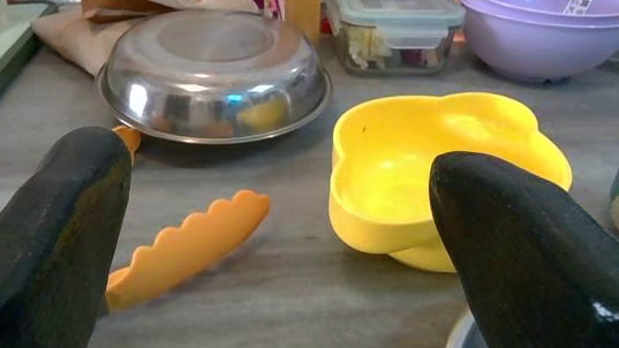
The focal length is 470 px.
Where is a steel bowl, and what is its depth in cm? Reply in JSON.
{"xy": [193, 76], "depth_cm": 30.3}
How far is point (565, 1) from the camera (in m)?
0.46
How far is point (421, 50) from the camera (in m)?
0.40
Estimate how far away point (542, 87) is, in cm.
41.4
